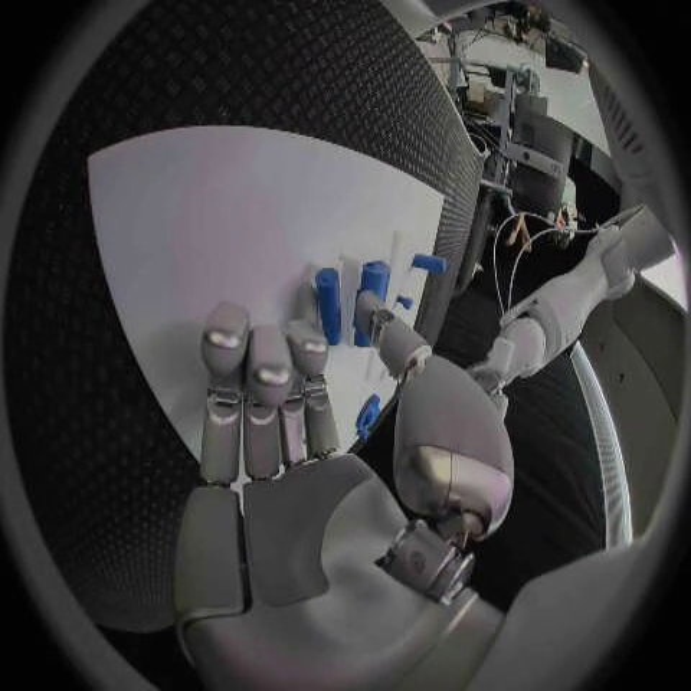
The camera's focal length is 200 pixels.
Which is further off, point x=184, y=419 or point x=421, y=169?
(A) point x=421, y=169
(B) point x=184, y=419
A
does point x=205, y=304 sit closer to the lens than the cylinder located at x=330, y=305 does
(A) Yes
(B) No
A
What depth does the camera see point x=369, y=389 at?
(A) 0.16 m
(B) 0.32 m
B
